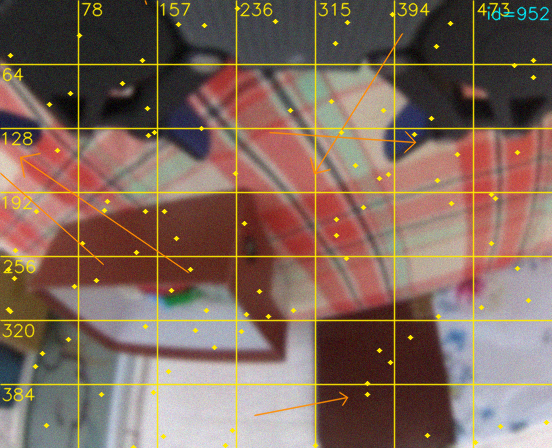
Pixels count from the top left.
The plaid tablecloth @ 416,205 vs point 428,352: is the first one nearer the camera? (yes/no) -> yes
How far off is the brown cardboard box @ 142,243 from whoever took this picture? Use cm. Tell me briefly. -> The depth of the brown cardboard box @ 142,243 is 26.2 cm.
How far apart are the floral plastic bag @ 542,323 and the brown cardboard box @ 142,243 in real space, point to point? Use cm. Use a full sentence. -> The real-world distance between the floral plastic bag @ 542,323 and the brown cardboard box @ 142,243 is approximately 49.4 cm.
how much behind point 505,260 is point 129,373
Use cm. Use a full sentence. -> Along the optical axis, point 129,373 is offset behind point 505,260 by 32.5 cm.
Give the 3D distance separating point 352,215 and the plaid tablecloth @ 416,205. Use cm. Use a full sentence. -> Going straight from point 352,215 to the plaid tablecloth @ 416,205 covers 6.4 cm.
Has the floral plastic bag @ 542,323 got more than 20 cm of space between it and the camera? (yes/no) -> yes
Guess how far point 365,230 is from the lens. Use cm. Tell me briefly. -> The distance from the camera to point 365,230 is 31.5 cm.
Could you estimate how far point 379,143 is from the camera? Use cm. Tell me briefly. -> The camera is separated from point 379,143 by 23.2 cm.
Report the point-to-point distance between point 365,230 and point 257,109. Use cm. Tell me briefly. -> From point 365,230 to point 257,109 it is 17.1 cm.
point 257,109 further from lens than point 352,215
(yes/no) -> no
